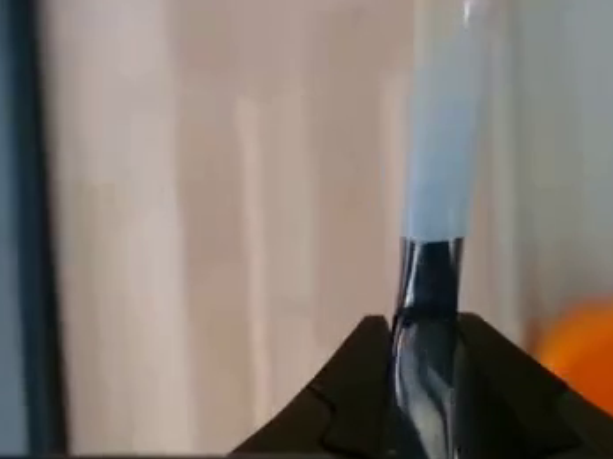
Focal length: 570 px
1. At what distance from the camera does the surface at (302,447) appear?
2.4 in.
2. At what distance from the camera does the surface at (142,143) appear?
16.1 in.
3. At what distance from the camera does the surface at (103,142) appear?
16.6 in.
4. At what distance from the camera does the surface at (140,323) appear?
16.0 in.
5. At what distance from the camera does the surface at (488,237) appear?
12.7 in.
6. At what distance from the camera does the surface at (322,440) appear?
2.4 in.
